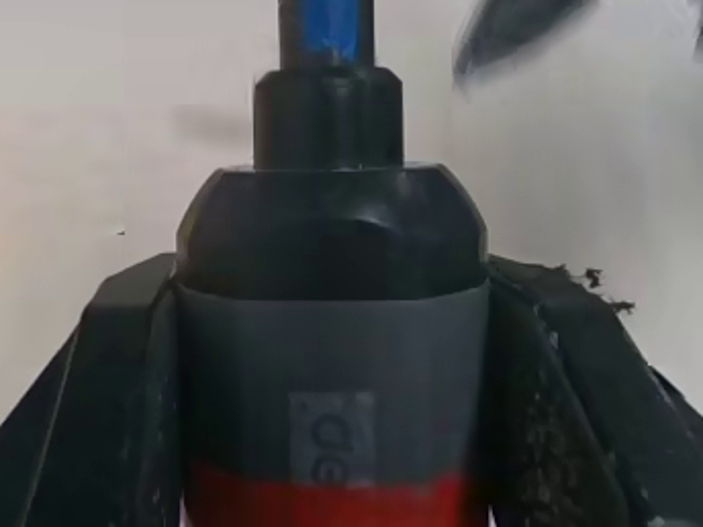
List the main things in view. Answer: Two dark gripper fingers, a dark cylindrical object, a pale surface
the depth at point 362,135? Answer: 8.1 cm
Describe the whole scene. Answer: A cylindrical object with a stepped, tapering dark top sits between two dark gripper fingers. The background is a pale, plain surface, with a blurry dark shape near the top right.
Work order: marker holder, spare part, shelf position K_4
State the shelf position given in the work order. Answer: The shelf position is K_4.
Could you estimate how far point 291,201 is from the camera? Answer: 7.7 cm
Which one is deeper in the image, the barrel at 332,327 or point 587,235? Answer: Point 587,235
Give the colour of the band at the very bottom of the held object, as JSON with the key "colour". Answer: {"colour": "red"}
